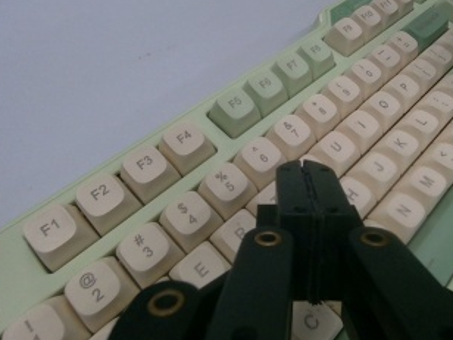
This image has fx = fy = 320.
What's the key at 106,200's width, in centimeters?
1.6 cm.
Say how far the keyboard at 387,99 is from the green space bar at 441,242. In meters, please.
0.074 m.
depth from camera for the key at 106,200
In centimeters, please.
11.7 cm.
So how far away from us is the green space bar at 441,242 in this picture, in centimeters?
12.1 cm.
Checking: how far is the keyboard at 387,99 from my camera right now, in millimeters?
159 mm.
